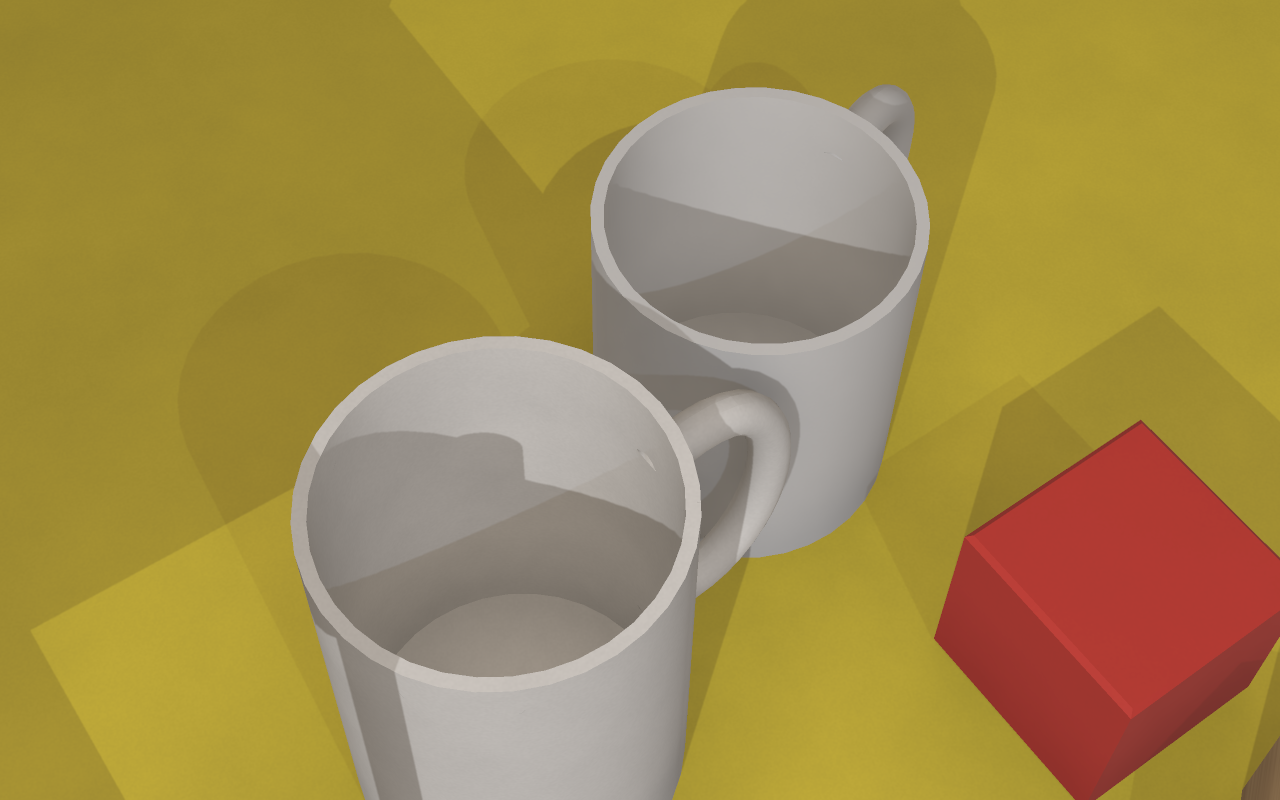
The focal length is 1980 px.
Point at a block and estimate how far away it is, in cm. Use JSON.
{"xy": [1112, 610], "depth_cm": 43.6}
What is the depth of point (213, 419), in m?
0.526
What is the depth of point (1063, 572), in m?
0.442
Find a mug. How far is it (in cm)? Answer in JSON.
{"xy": [767, 266], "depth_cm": 52.3}
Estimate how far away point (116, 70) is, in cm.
59.2
